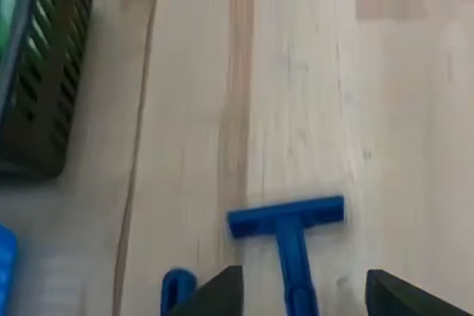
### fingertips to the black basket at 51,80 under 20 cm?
yes

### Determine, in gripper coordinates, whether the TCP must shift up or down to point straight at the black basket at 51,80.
up

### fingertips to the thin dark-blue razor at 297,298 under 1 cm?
no

